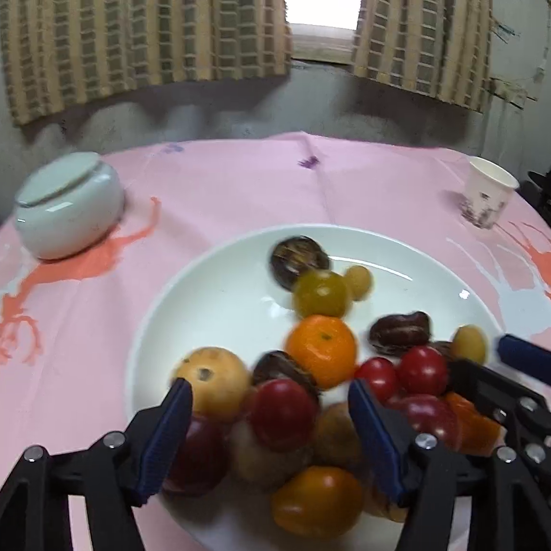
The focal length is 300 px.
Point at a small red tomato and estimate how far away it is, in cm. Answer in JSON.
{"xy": [281, 413], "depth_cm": 11.8}
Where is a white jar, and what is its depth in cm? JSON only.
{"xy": [70, 203], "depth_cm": 23.3}
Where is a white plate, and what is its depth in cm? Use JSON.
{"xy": [225, 301], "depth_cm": 21.9}
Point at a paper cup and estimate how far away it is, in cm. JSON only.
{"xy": [490, 187], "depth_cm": 25.3}
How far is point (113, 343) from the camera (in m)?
0.20
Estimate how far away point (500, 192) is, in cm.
24.8
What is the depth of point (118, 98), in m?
0.67
